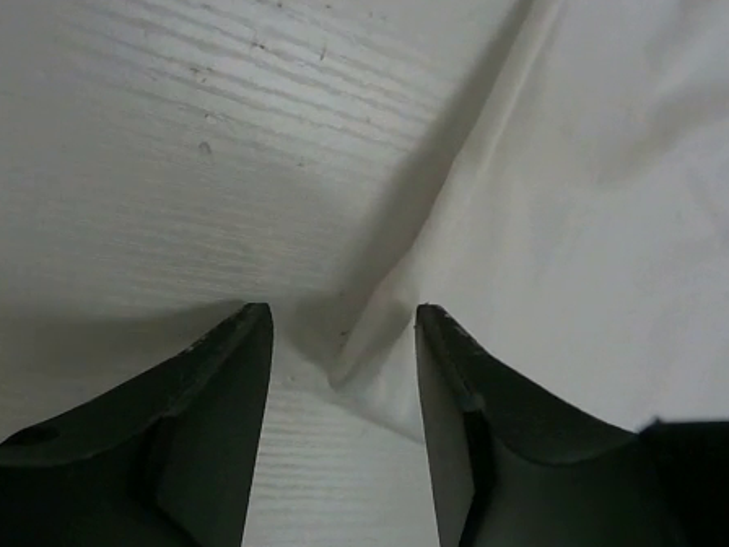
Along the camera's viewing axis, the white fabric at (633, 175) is 21.5 centimetres out.
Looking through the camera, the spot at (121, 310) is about 13.8 centimetres away.
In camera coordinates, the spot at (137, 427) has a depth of 7.9 centimetres.
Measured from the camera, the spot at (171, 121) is 13.4 centimetres away.
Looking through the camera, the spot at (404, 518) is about 19.5 centimetres away.
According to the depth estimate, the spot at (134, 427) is 7.9 centimetres from the camera.
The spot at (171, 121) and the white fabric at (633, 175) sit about 15.6 centimetres from each other.
